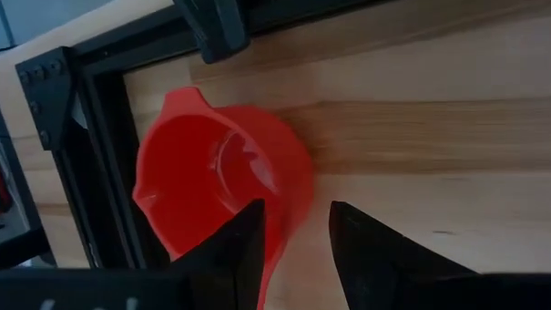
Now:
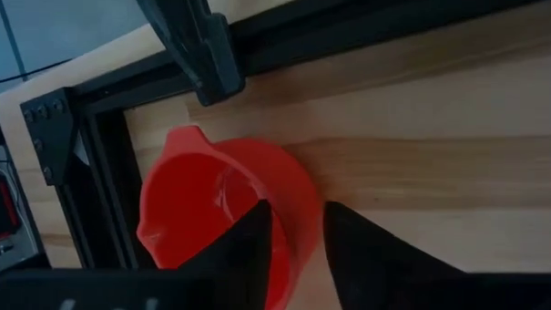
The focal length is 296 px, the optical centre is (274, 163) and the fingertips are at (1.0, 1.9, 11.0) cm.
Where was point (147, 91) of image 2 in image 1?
[148, 50]
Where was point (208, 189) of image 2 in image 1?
[207, 151]
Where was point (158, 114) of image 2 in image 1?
[158, 77]
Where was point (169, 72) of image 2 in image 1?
[173, 30]
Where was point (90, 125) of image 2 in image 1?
[88, 87]
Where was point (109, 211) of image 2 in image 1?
[107, 177]
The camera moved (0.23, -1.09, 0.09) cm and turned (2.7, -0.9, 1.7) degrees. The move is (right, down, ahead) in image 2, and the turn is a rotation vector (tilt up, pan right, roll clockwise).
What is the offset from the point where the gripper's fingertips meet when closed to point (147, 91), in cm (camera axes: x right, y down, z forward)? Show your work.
In image 1: (148, 50)
Lens distortion: small
With the camera's turn undone = (148, 50) rotated by (-2.7, 0.9, -1.7) degrees = (152, 70)
Shift in y = 70 − 91 = -21 px
Pixels from centre = 70 − 163 = -93 px
Depth = (focal length × move down − pixels from centre × move ahead) / shift = (296 × (-1.09) − (-93) × 0.09) / (-21) = (-322.64 − (-8.37)) / (-21) = -314.27 / (-21) = 15.0 cm
Right of the camera = (x − centre x) × depth / focal length = (147 − 274) × 15.0 / 296 = -6.4 cm
Down from the camera = (y − centre y) × depth / focal length = (91 − 163) × 15.0 / 296 = -3.6 cm
Offset = (right, down, depth) − fingertips = (-6.4, -3.6, 15.0) − (1.0, 1.9, 11.0) = (-7.4, -5.5, 4.0) cm
Between the fingers? no
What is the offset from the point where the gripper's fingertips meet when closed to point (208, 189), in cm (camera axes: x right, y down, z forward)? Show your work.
In image 1: (207, 151)
Lens distortion: small
With the camera's turn undone = (207, 151) rotated by (-2.7, 0.9, -1.7) degrees = (212, 167)
Shift in y = 167 − 189 = -22 px
Pixels from centre = 167 − 163 = 4 px
Depth = (focal length × move down − pixels from centre × move ahead) / shift = (296 × (-1.09) − 4 × 0.09) / (-22) = (-322.64 − 0.36) / (-22) = -323 / (-22) = 14.7 cm
Right of the camera = (x − centre x) × depth / focal length = (208 − 274) × 14.7 / 296 = -3.3 cm
Down from the camera = (y − centre y) × depth / focal length = (189 − 163) × 14.7 / 296 = 1.3 cm
Offset = (right, down, depth) − fingertips = (-3.3, 1.3, 14.7) − (1.0, 1.9, 11.0) = (-4.3, -0.6, 3.7) cm
Between the fingers? no
